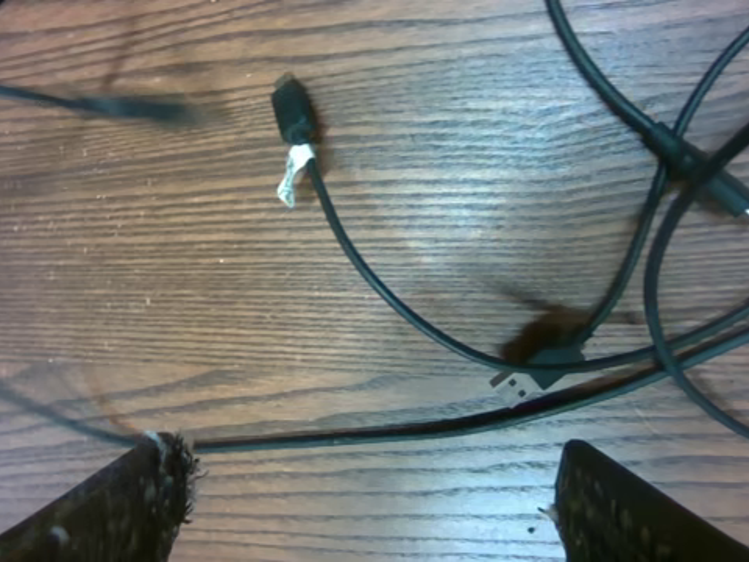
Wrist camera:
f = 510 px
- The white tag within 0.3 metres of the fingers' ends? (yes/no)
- Yes
